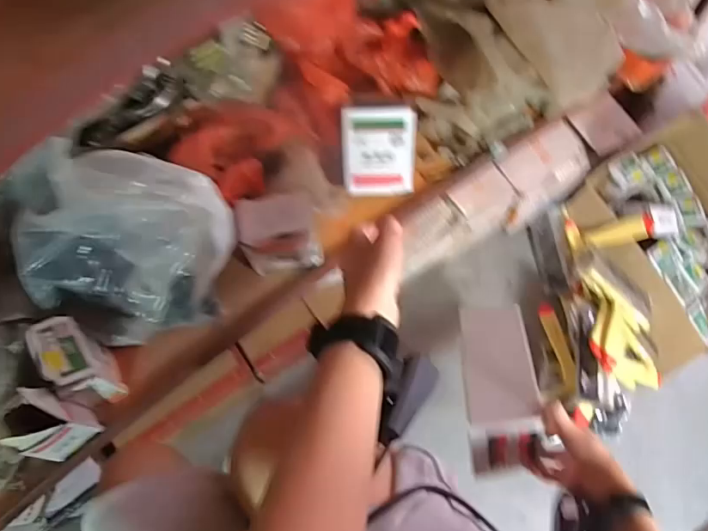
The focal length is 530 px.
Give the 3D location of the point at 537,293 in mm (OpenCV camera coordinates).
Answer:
(316, 44, 877)

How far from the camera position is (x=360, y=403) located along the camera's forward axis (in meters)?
0.322

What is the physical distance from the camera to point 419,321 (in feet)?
2.769

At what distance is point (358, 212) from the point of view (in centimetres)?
59.5

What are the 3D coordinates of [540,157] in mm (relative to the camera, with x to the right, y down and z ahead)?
(295, -179, 803)

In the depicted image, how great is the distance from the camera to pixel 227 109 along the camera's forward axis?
1.777 ft

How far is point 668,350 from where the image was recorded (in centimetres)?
79.9

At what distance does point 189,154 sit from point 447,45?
31.1 cm

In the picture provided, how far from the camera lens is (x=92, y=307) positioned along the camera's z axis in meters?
0.490

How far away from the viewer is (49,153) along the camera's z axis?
0.416 meters

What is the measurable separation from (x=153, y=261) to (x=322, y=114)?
23.2 centimetres

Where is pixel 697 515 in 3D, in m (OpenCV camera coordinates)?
(0.634, 0.442, 0.742)

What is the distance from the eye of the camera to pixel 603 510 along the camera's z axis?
16.80 inches

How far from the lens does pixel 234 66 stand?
53.7 cm
